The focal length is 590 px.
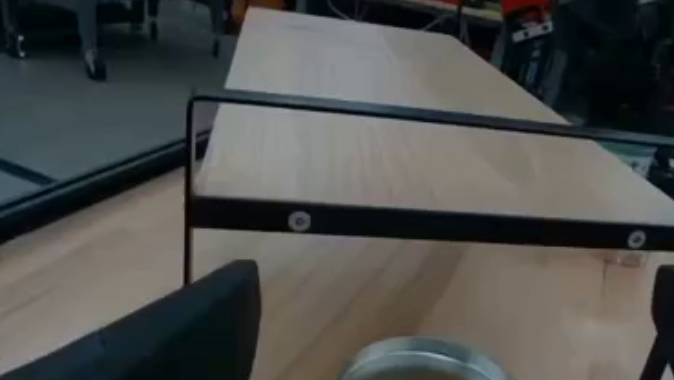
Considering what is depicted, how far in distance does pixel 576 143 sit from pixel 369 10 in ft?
10.91

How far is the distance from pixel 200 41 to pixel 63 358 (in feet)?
16.48

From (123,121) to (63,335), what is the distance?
2.91m

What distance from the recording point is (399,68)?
16.36 inches

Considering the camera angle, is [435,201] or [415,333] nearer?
[435,201]

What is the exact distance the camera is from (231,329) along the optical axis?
93 millimetres

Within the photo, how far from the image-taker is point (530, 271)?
0.47 m

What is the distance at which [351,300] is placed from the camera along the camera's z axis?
1.332 ft

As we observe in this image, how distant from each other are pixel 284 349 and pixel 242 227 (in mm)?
175

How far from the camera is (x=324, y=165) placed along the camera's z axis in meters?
0.23

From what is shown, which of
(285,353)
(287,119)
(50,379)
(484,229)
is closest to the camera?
(50,379)

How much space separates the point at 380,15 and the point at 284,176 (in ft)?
11.06

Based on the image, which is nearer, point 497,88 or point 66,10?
point 497,88

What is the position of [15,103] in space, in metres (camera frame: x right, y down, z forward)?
(-1.559, -0.426, 3.126)

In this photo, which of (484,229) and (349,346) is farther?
(349,346)

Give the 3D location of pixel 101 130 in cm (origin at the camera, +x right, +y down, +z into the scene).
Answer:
(-109.3, -27.9, 295.1)

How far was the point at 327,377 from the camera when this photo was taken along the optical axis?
33.6 cm

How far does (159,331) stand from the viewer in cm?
7.8

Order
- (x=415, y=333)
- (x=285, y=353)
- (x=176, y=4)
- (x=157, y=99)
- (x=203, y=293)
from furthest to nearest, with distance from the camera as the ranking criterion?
(x=176, y=4) → (x=157, y=99) → (x=415, y=333) → (x=285, y=353) → (x=203, y=293)

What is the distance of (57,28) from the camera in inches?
156.87

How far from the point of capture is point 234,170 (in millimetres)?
215

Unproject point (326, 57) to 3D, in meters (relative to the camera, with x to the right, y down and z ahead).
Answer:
(-0.006, -0.092, 0.415)

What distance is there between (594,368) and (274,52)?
0.972 ft
